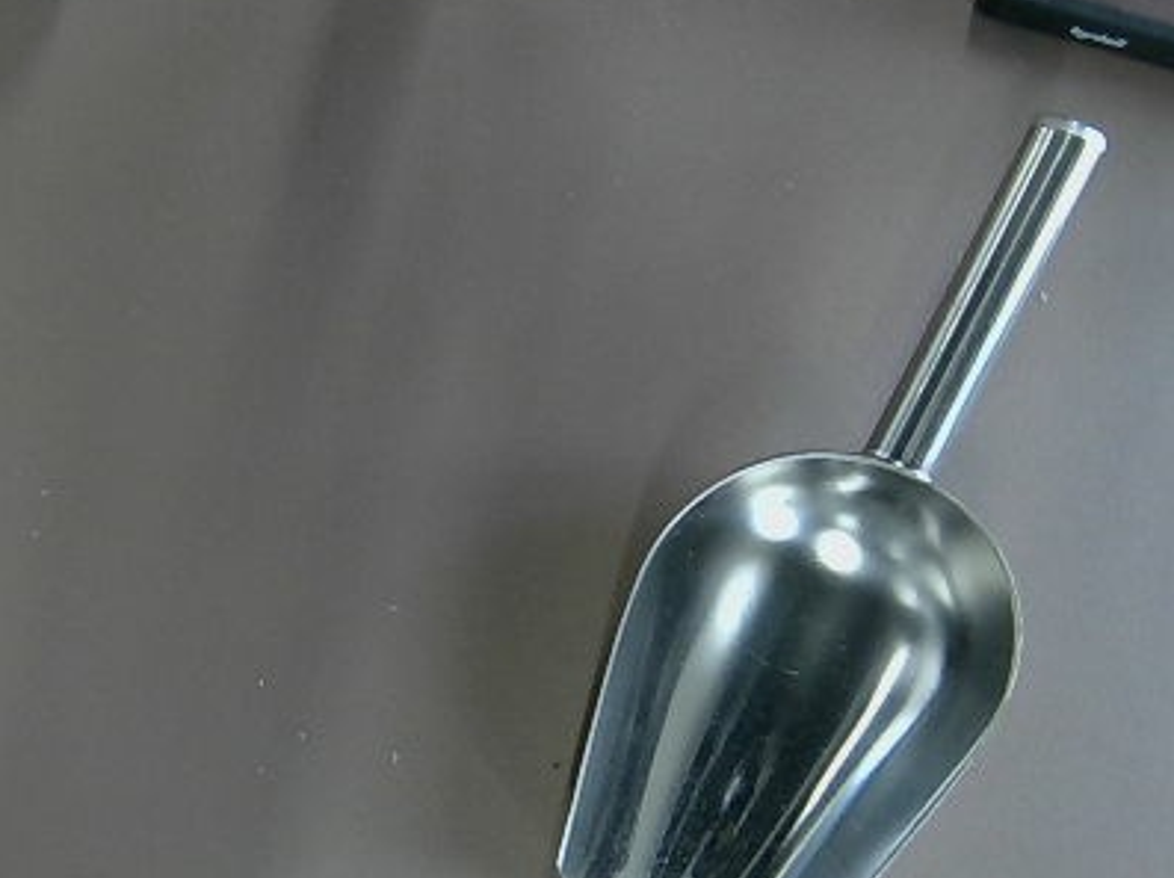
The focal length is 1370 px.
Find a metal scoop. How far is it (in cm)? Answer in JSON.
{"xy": [811, 663], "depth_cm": 36.0}
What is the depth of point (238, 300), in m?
0.394
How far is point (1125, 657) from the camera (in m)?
0.383
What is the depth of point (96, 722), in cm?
39.0
